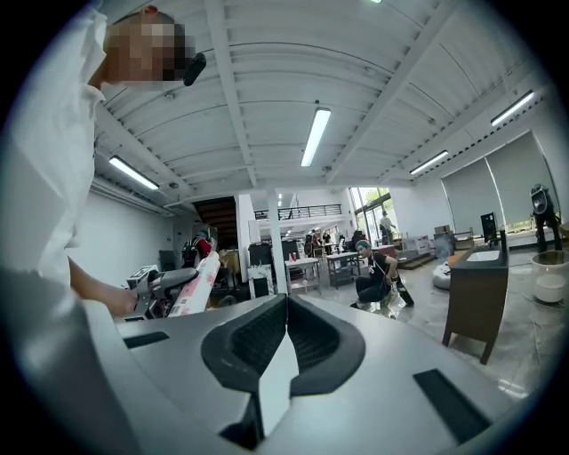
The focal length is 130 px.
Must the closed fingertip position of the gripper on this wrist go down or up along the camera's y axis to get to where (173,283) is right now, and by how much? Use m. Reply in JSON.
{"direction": "down", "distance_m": 0.058}

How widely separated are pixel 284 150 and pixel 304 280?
9.230 feet

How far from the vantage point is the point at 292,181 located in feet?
11.221

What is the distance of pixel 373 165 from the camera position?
9.832 ft

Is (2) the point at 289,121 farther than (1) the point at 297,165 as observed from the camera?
No

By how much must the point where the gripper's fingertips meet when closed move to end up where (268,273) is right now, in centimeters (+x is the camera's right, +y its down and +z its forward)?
(-34.4, 82.2, 249.3)

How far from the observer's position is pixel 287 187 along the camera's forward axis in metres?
3.407

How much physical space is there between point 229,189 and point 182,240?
2.746 metres

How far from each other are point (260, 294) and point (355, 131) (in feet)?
11.601

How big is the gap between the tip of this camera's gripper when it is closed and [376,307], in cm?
241.7

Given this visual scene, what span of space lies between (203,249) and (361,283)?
110.32 inches

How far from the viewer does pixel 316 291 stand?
2.978 metres

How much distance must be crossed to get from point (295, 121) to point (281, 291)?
11.044 feet

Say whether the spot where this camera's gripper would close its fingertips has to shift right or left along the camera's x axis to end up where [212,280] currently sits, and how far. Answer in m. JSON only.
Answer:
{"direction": "left", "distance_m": 0.158}

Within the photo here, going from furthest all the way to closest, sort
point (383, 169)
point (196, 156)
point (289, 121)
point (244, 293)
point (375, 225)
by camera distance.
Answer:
point (375, 225), point (383, 169), point (244, 293), point (196, 156), point (289, 121)

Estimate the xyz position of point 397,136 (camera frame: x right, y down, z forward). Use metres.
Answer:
(2.210, -1.838, 1.868)

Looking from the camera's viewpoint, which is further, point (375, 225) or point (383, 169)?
point (375, 225)

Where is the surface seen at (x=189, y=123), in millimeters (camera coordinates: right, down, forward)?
(-1360, -1501, 1373)

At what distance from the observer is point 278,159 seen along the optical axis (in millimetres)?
2601

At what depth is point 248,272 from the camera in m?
2.572

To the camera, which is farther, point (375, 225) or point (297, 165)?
point (375, 225)

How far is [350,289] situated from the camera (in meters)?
2.795

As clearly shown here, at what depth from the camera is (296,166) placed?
2.929m

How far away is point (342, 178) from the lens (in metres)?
3.547

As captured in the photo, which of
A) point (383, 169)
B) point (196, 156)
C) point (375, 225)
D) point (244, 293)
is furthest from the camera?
point (375, 225)

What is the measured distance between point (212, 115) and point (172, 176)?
1.712 metres

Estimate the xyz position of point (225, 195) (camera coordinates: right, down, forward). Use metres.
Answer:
(-1.627, -0.907, 3.398)
